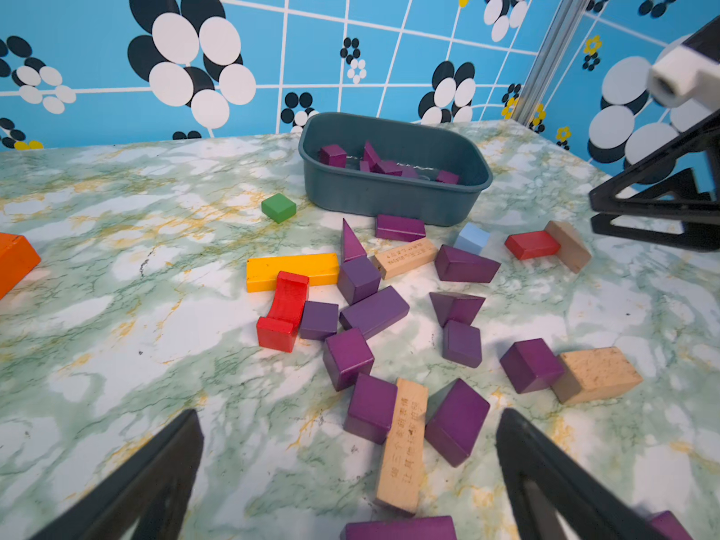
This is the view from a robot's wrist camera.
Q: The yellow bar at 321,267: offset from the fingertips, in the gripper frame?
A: In the gripper frame, the offset from the fingertips to the yellow bar at 321,267 is 2.2 cm to the left, 6.2 cm down and 20.5 cm forward.
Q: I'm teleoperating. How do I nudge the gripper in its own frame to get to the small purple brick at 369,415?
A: Using the gripper's own axes, the move from the fingertips to the small purple brick at 369,415 is 1.8 cm to the right, 9.4 cm down and 7.2 cm forward.
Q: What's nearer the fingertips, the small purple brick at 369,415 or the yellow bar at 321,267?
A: The hand is nearer to either the small purple brick at 369,415 or the yellow bar at 321,267, and that one is the small purple brick.
